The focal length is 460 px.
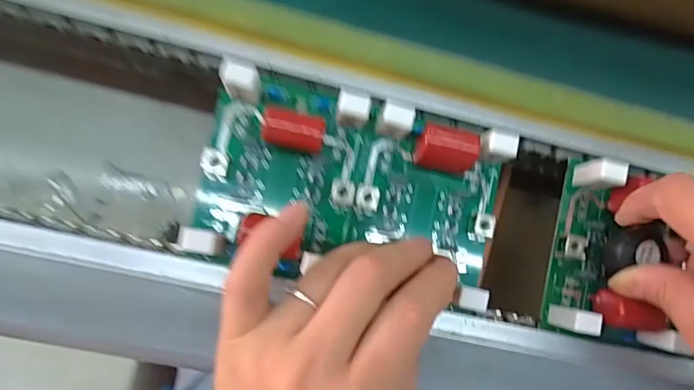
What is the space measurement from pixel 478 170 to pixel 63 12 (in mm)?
209

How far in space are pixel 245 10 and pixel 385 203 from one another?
11.0 centimetres

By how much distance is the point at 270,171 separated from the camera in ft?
0.747

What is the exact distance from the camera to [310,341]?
15.9 centimetres

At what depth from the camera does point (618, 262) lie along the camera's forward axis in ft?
0.721

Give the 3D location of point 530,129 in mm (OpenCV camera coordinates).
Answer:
(96, -33, 237)

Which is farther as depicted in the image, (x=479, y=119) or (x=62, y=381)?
(x=62, y=381)

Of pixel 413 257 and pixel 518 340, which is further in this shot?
pixel 518 340

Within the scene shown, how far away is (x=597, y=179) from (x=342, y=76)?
13.5 cm

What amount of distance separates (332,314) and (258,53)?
0.428 feet

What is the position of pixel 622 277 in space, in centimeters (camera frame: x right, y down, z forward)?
(13.4, 4.0, 21.4)

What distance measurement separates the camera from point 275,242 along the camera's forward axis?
16.8 cm

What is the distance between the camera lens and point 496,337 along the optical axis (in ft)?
0.728

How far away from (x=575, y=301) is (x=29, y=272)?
258 millimetres

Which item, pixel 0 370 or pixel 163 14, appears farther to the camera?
pixel 0 370

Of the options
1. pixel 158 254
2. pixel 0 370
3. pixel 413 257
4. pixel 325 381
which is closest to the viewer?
pixel 325 381

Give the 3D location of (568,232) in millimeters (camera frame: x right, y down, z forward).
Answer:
(119, 20, 239)

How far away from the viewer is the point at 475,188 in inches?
9.27

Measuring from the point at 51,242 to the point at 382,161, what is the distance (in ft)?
0.509

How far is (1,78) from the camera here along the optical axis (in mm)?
326

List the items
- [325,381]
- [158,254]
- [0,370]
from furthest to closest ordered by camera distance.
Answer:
[0,370] > [158,254] > [325,381]

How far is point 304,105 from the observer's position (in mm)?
231

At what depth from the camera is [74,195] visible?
1.024 ft
